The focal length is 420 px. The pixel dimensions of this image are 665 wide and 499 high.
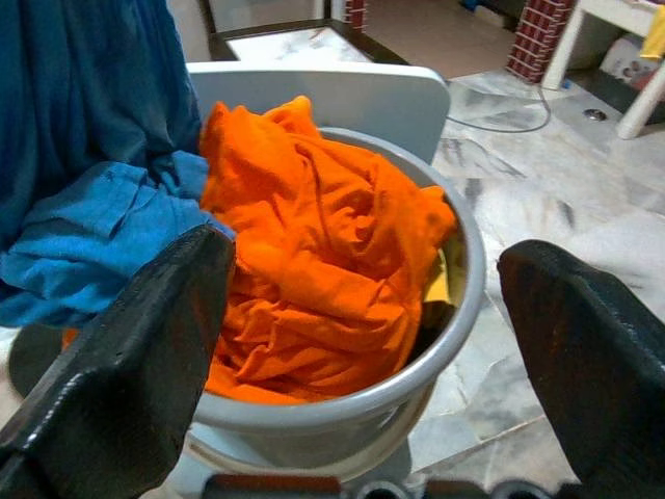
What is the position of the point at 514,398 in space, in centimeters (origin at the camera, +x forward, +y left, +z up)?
(86.2, -37.5, -31.0)

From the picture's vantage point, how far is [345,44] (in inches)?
39.56

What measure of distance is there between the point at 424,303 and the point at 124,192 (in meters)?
0.25

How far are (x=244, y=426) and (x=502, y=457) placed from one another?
71.3 cm

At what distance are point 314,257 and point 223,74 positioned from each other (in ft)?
0.85

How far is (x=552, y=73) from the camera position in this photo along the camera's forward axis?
5.513 feet

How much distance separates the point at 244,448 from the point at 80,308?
148 millimetres

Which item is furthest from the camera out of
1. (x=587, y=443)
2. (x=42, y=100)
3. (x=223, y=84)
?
(x=223, y=84)

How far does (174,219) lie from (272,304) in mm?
89

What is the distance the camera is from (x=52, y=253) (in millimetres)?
244

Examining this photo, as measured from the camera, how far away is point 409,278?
317 mm

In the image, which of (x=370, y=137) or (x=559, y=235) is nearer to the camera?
(x=370, y=137)

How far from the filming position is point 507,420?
0.83 meters

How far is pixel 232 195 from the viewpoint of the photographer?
0.32m

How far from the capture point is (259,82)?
44.9 cm

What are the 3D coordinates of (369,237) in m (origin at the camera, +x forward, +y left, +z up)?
(0.301, -0.026, 0.008)

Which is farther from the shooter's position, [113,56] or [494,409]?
[494,409]

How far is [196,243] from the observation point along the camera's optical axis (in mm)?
85

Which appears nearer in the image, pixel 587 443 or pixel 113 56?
pixel 587 443

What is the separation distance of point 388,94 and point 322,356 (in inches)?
12.00

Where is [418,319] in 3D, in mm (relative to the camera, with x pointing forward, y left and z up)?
(327, -66, -56)

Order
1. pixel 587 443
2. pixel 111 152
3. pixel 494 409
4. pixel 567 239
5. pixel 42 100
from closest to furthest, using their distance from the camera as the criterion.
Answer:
pixel 587 443 → pixel 42 100 → pixel 111 152 → pixel 494 409 → pixel 567 239

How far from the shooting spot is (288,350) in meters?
0.30
